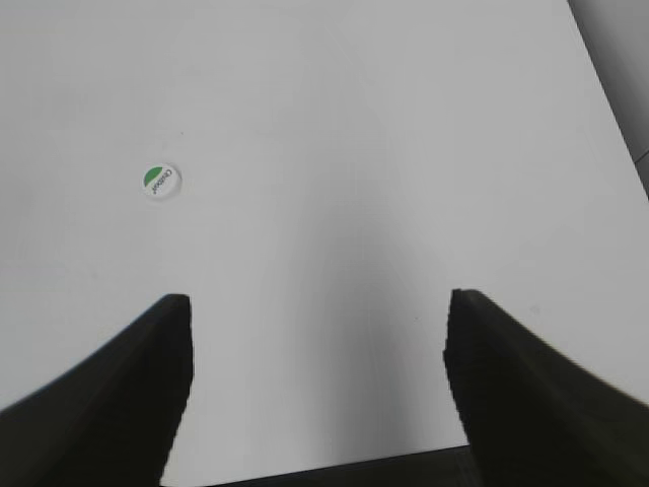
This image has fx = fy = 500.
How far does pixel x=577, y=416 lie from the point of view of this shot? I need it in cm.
7.0 cm

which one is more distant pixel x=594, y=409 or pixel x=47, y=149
pixel x=47, y=149

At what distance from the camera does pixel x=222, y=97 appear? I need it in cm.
43.6 cm

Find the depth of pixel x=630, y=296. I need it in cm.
37.5 cm

